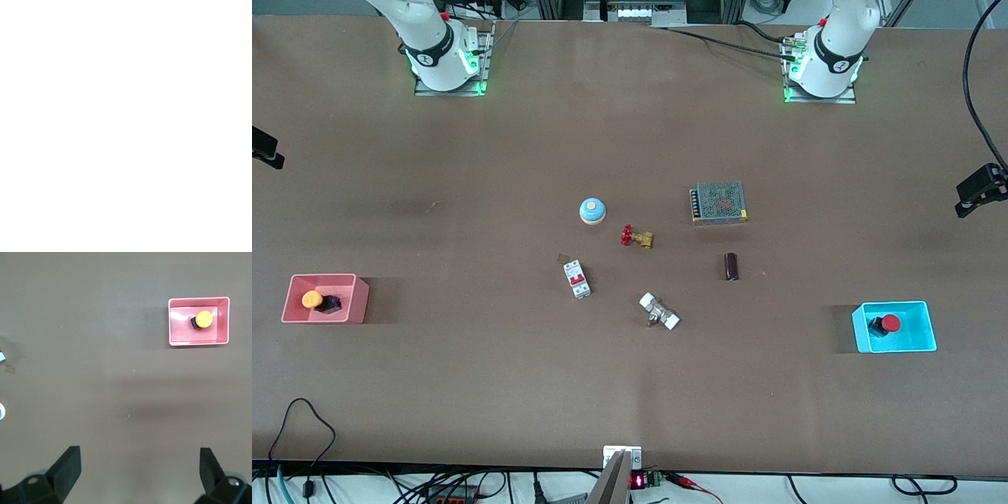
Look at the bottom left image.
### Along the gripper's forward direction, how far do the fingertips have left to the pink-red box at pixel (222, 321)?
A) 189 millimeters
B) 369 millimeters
B)

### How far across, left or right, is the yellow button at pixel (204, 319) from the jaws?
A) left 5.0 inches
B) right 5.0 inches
B)

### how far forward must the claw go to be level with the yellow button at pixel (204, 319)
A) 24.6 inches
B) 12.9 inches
B)

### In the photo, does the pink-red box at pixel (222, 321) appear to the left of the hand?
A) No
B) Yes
A)

